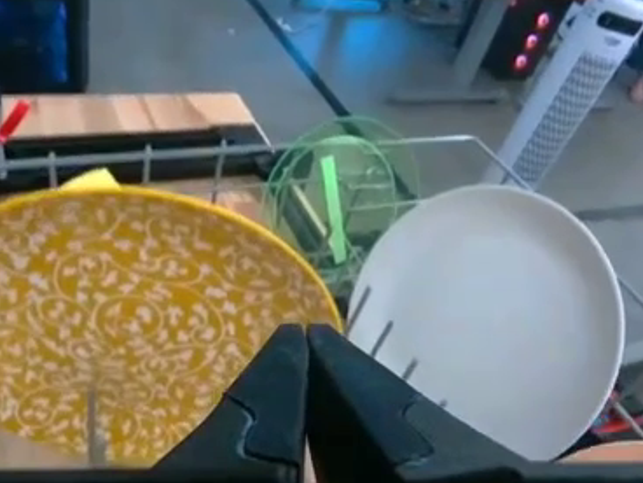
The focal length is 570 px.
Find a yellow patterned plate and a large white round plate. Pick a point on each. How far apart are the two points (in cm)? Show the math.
Yellow patterned plate: pixel (119, 291), depth ≈ 27.2 cm
Large white round plate: pixel (488, 275), depth ≈ 39.2 cm
Difference in the image plane ≈ 22.3 cm
Depth difference = 39.2 − 27.2 = 12.0 cm
Total distance = √(difference in the image plane² + depth difference²) = √(22.3² + 12.0²) = 25.3 cm
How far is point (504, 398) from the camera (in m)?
0.351
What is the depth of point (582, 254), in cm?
34.9
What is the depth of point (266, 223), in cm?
63.0
